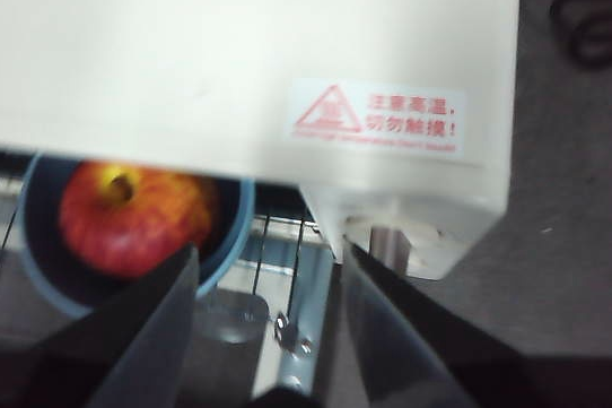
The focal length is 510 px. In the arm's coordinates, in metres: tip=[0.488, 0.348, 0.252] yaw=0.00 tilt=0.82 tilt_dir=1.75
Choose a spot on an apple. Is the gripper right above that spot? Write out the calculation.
Apple: pixel (128, 216)
Spot straight below the gripper: (330, 338)
Error right in the image ≈ -0.083 m
Error up in the image ≈ 0.041 m
Image right, in the arm's axes = (cos(yaw), sin(yaw)) = (cos(0.00), sin(0.00)) = (1.000, 0.000)
Image up, in the arm's axes = (-sin(yaw), cos(yaw)) = (0.000, 1.000)
Move = error right * image right + error up * image up = -0.083 * (1.000, 0.000) + 0.041 * (0.000, 1.000) = (-0.083, 0.041) m
Goal = tip + move = (0.488, 0.348) + (-0.083, 0.041) = (0.405, 0.389) m
Distance to move = sqrt((-0.083)^2 + 0.041^2) = 0.093 m
Lined up (within 0.02 m)? 0.093 >= 0.02, so no
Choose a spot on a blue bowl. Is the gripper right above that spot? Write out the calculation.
Blue bowl: pixel (73, 286)
Spot straight below the gripper: (330, 338)
Error right in the image ≈ -0.110 m
Error up in the image ≈ 0.012 m
Image right, in the arm's axes = (cos(yaw), sin(yaw)) = (cos(0.00), sin(0.00)) = (1.000, 0.000)
Image up, in the arm's axes = (-sin(yaw), cos(yaw)) = (0.000, 1.000)
Move = error right * image right + error up * image up = -0.110 * (1.000, 0.000) + 0.012 * (0.000, 1.000) = (-0.110, 0.012) m
Goal = tip + move = (0.488, 0.348) + (-0.110, 0.012) = (0.378, 0.360) m
Distance to move = sqrt((-0.110)^2 + 0.012^2) = 0.111 m
Lined up (within 0.02 m)? 0.111 >= 0.02, so no
